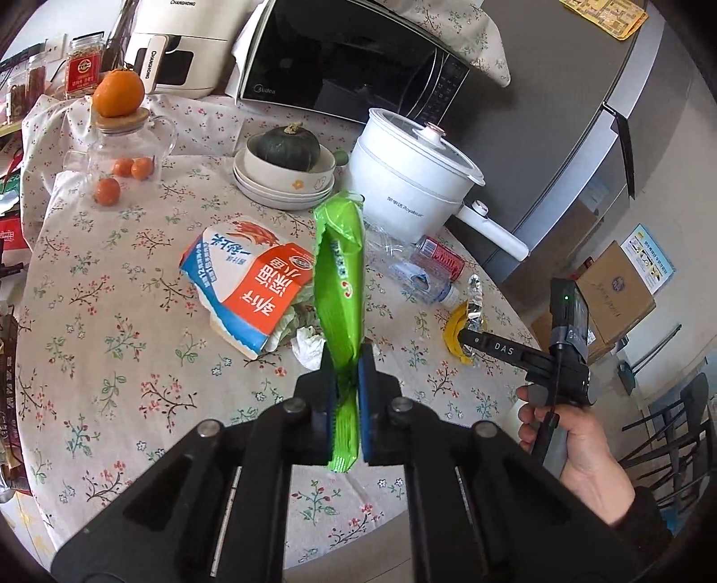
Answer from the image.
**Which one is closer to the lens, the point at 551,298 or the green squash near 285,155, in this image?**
The point at 551,298.

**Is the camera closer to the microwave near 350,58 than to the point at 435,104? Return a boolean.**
True

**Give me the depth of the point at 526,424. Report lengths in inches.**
Approximately 8.0 inches.

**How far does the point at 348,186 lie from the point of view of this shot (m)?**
Approximately 0.460 metres.

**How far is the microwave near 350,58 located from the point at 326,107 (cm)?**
Approximately 11.5 centimetres.

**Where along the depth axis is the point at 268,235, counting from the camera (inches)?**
Approximately 11.9 inches.

